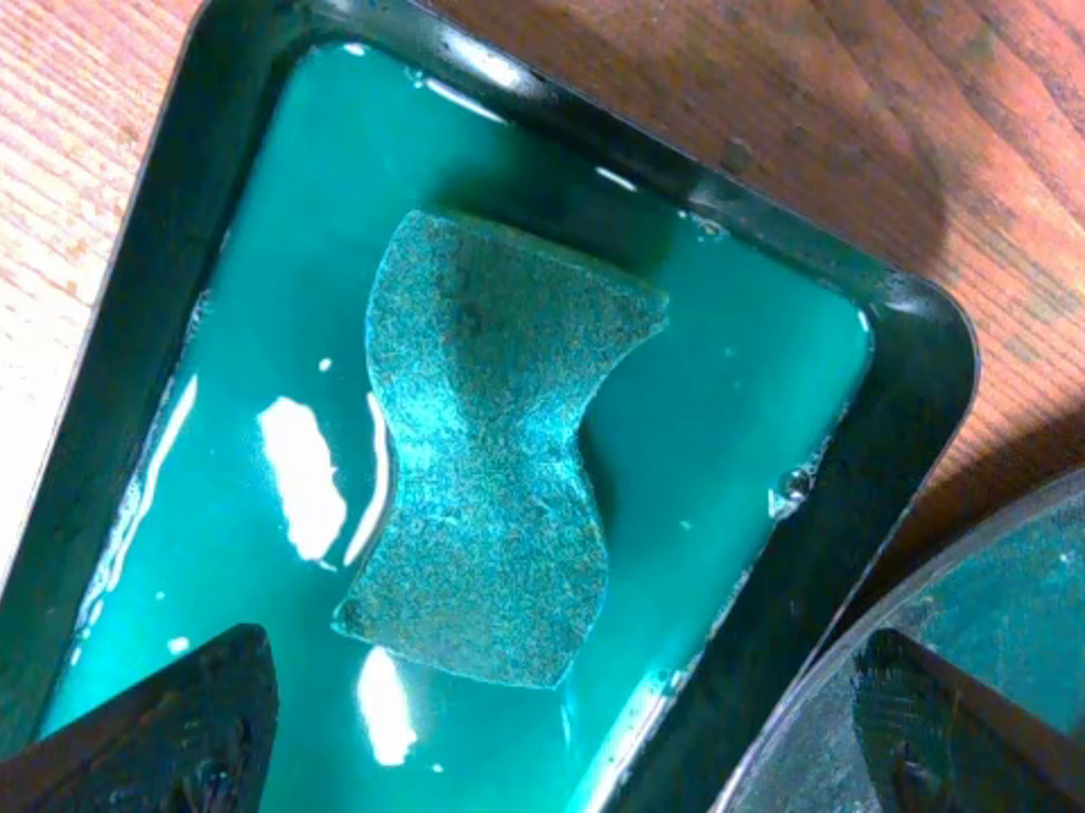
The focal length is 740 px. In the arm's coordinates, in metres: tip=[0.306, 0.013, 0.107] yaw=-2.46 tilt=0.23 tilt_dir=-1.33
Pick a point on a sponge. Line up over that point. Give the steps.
Sponge: pixel (493, 441)
Spot straight below the gripper: (525, 450)
Error right in the image ≈ -0.008 m
Error up in the image ≈ 0.003 m
Image right, in the arm's axes = (cos(yaw), sin(yaw)) = (cos(-2.46), sin(-2.46)) = (-0.777, -0.630)
Image up, in the arm's axes = (-sin(yaw), cos(yaw)) = (0.630, -0.777)
Move = error right × image right + error up × image up = -0.008 × (-0.777, -0.630) + 0.003 × (0.630, -0.777) = (0.008, 0.003) m
Target = tip + move = (0.306, 0.013) + (0.008, 0.003) = (0.314, 0.016) m
Distance to move = √(0.008² + 0.003²) = 0.009 m
Lined up before moving (within 0.02 m)? 0.009 < 0.02, so yes
